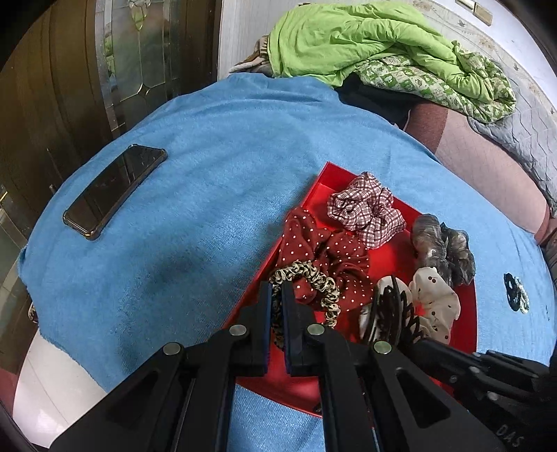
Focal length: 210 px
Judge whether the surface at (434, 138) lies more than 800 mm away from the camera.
no

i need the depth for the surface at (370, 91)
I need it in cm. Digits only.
48.3

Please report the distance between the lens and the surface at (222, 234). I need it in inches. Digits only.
7.6

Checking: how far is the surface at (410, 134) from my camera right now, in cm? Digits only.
51.0

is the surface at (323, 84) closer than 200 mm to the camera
no

